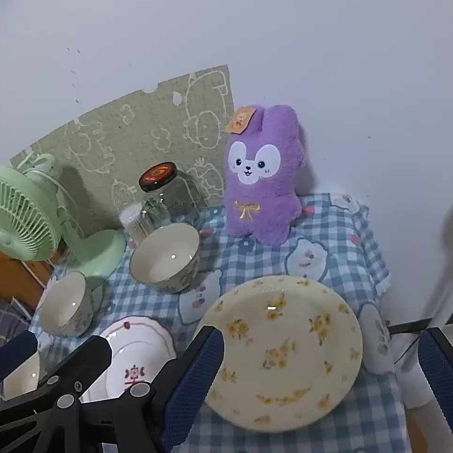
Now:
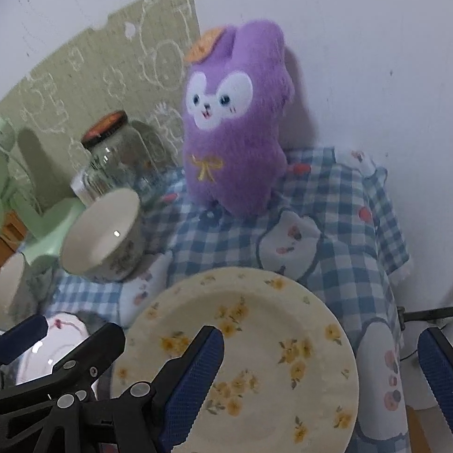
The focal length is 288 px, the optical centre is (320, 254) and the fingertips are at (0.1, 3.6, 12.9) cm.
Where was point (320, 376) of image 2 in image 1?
[337, 334]
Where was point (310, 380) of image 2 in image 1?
[331, 338]
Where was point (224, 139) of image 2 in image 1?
[261, 191]
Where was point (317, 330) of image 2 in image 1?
[333, 308]
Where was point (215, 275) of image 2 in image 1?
[262, 281]
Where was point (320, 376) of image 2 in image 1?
[338, 334]
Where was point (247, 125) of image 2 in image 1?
[276, 181]
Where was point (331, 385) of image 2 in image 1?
[345, 337]
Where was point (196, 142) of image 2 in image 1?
[240, 192]
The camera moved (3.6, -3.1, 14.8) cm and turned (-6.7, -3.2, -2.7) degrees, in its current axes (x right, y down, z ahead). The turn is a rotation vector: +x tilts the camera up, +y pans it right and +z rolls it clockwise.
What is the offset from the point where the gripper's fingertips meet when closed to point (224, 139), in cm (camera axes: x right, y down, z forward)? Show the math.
Same point in image 1: (261, 191)
Lens distortion: too large to triangulate
Depth ~ 25.9 cm
Right of the camera ~ -9.6 cm
Down from the camera ~ -11.4 cm
Offset = (right, down, depth) - fingertips = (-9.6, -11.4, 25.9) - (0.1, 3.6, 12.9) = (-9.7, -15.0, 13.0) cm
Between the fingers? no
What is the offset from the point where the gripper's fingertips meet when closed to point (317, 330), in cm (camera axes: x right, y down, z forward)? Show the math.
Same point in image 1: (333, 308)
Lens distortion: small
Corrected for the turn = (333, 308) rotated by (6.7, 3.2, 2.7) degrees = (347, 275)
Shift in y = 275 - 330 = -55 px
Pixels from centre = 275 - 254 = 21 px
Depth = (focal length * move down - pixels from centre * move ahead) / shift = (288 * (-3.1) - 21 * 14.8) / (-55) = (-892.8 - 310.8) / (-55) = -1203.6 / (-55) = 21.9 cm
Right of the camera ~ -0.2 cm
Down from the camera ~ 5.9 cm
Offset = (right, down, depth) - fingertips = (-0.2, 5.9, 21.9) - (0.1, 3.6, 12.9) = (-0.3, 2.3, 9.0) cm
Between the fingers? no
